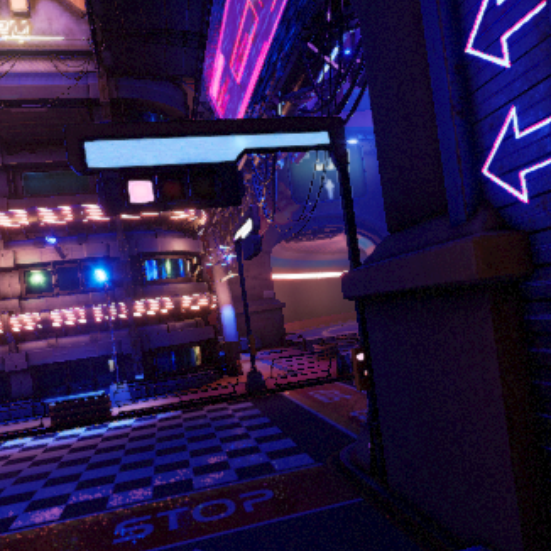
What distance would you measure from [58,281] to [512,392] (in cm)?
2494

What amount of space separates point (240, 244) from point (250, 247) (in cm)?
418

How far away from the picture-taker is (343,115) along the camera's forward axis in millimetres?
55532

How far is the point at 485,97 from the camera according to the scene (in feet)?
19.9

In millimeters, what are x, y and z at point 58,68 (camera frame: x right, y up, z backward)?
(-10091, 9726, -27005)

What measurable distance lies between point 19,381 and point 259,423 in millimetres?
14036

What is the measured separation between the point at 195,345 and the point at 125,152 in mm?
19586

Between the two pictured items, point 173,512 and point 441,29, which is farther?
point 173,512

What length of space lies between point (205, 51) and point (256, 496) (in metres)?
19.5

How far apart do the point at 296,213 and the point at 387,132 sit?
141 ft

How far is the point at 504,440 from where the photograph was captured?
18.7 ft

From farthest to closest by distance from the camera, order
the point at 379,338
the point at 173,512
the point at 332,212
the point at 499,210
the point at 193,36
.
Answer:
the point at 332,212 > the point at 193,36 > the point at 173,512 > the point at 379,338 > the point at 499,210

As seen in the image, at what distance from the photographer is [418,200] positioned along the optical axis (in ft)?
26.2

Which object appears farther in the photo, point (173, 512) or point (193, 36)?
point (193, 36)

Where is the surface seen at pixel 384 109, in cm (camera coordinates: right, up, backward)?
(182, 271, -882)

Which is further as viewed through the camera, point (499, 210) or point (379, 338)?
point (379, 338)

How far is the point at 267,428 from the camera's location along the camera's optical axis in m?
16.8

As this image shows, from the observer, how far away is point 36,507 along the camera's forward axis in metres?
12.3

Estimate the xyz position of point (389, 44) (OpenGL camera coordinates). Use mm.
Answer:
(1812, 3567, -8402)

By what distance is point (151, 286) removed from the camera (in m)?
27.2

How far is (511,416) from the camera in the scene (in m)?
5.61

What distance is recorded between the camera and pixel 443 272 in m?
6.09

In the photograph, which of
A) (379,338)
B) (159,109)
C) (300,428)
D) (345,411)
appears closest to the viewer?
(379,338)
